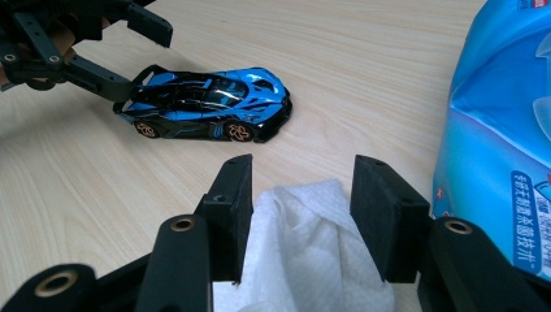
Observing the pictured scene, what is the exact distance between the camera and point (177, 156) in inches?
9.13

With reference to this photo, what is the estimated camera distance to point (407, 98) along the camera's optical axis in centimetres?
21.6

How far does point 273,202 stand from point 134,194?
0.403 feet

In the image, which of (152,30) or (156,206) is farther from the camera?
(152,30)

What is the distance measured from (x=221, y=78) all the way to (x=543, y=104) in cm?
20.8

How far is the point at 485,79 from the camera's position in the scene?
0.446ft

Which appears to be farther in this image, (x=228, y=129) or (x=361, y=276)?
(x=228, y=129)

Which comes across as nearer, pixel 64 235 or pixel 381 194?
pixel 381 194

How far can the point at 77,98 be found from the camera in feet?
1.114

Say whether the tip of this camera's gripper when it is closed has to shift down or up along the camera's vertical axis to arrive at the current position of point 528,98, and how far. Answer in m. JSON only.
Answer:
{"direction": "up", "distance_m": 0.031}

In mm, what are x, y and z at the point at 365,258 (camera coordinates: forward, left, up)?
(146, -47, -53)

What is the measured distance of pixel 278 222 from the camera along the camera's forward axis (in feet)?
0.486

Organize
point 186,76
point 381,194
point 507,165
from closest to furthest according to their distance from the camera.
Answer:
point 381,194, point 507,165, point 186,76

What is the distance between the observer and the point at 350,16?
1.046ft

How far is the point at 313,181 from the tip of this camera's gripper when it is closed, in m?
0.077

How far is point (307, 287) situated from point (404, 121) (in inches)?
5.28

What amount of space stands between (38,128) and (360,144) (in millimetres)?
346

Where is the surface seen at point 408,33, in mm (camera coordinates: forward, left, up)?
(272, -129, 119)

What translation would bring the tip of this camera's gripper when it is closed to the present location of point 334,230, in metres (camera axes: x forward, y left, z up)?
(0.047, -0.025, -0.036)

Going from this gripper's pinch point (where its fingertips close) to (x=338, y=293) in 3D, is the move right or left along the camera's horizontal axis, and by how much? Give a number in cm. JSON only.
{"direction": "right", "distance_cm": 2.1}

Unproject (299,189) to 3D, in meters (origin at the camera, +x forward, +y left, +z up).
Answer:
(0.167, -0.014, -0.020)

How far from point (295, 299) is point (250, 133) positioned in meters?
0.121

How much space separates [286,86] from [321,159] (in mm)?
94

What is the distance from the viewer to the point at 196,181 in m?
0.210

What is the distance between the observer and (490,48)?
0.147 m

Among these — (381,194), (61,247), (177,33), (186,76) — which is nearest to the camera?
(381,194)

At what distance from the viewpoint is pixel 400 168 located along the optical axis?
0.178 metres
